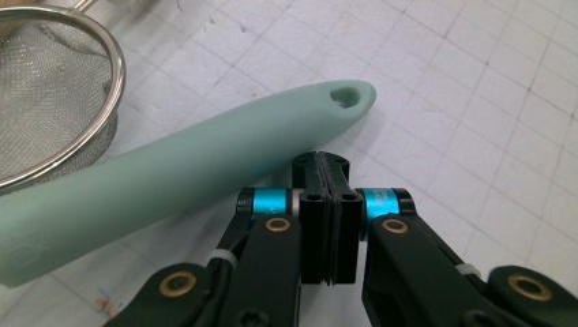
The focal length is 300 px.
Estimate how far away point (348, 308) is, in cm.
10.3
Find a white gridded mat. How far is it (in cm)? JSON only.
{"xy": [479, 102], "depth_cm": 13.8}
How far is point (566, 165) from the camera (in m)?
0.133
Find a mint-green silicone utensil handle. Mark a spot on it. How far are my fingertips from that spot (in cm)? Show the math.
Where the fingertips would meet: at (314, 182), depth ≈ 11.4 cm
Mint-green silicone utensil handle: at (169, 184), depth ≈ 9.0 cm
Ahead = object depth - fingertip depth = 9.0 - 11.4 = -2.4 cm
Right of the fingertips ≈ -4.6 cm
Down from the fingertips ≈ -0.1 cm
Straight-line distance = √(ahead² + right² + down²) = √((-2.4)² + (-4.6)² + (-0.1)²) = 5.2 cm
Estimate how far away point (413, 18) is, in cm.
14.8
